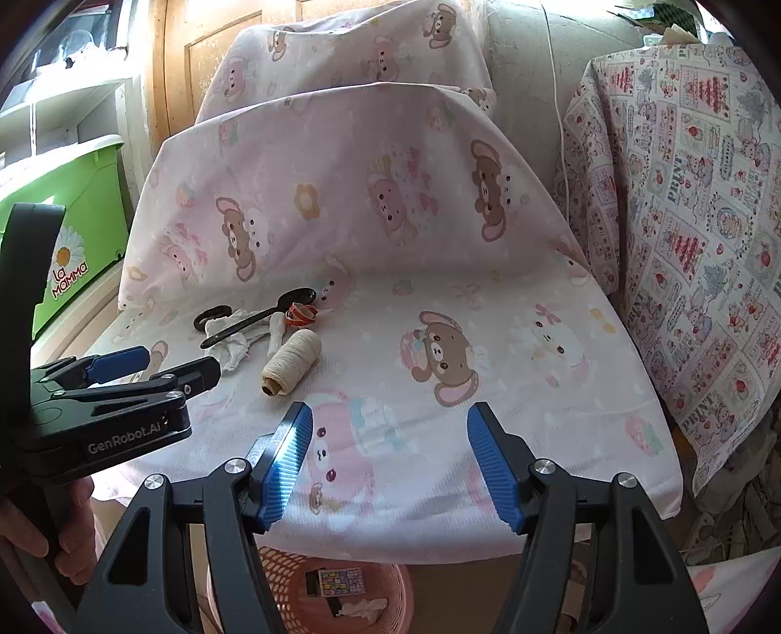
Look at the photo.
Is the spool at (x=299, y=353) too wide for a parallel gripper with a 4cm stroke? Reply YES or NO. NO
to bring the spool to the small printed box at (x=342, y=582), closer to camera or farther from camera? farther
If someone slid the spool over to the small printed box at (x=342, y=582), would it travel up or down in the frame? down
